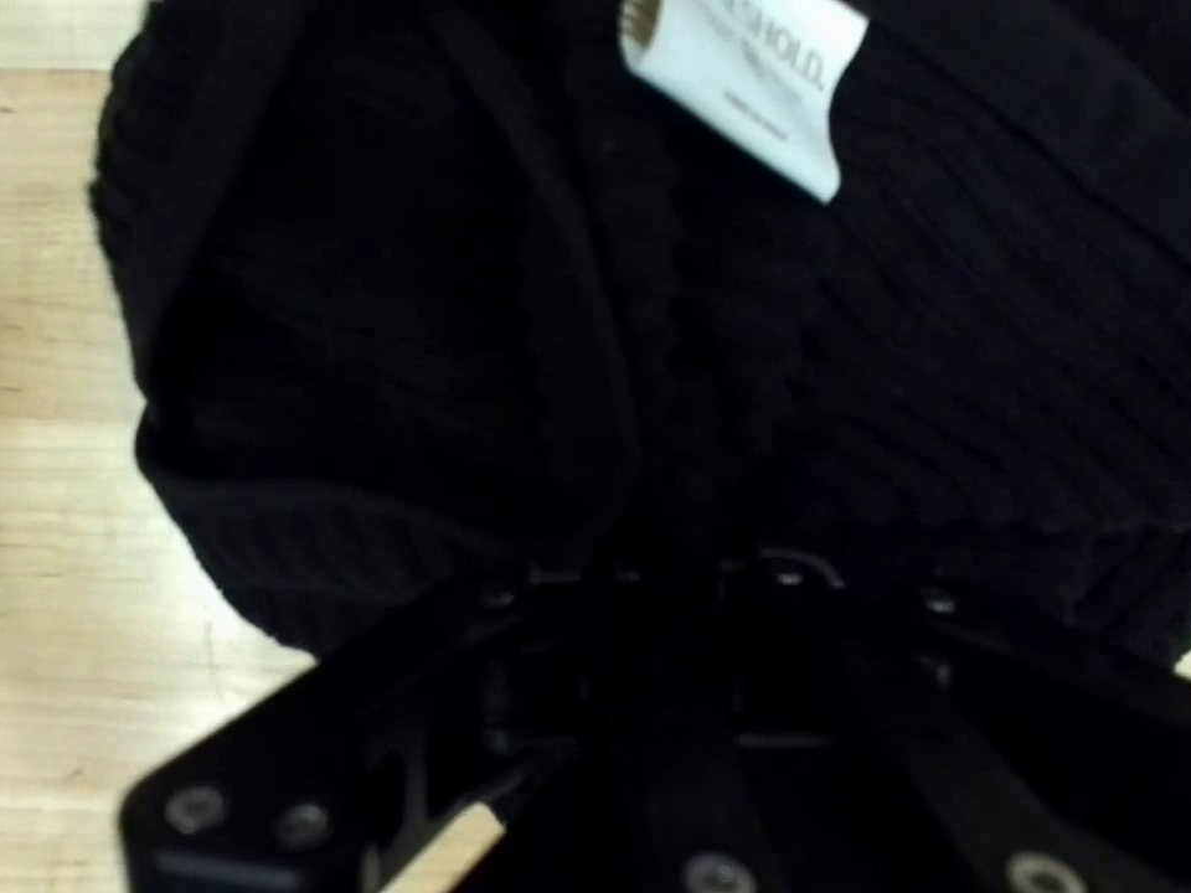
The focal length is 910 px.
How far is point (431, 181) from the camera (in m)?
0.161
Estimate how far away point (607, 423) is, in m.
0.148
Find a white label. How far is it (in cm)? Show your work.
Location: (744, 57)
Edge pixels: (630, 66), (831, 101)
Size in the image = √((831 - 630)² + (101 - 66)²) = 204 px
Real size ≈ 3.5 cm
Depth = focal length · real size / size in the image = 910 · 3.5 / 204 = 15.6 cm
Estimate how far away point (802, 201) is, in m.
0.158
